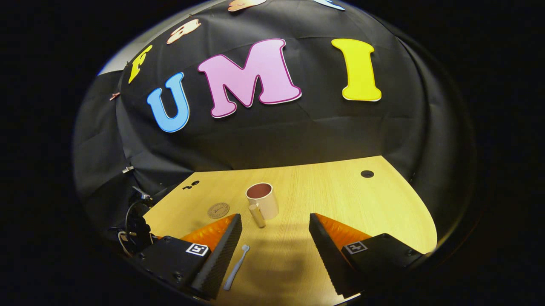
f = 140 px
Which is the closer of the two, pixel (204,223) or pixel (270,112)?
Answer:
pixel (204,223)
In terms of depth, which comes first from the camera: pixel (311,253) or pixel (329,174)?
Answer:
pixel (311,253)
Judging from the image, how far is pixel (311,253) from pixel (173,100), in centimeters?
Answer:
80.9 cm
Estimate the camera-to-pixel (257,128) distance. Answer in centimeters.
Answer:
53.6 cm
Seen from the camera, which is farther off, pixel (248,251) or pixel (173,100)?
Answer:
pixel (173,100)
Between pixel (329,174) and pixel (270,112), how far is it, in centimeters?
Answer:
35.1 cm
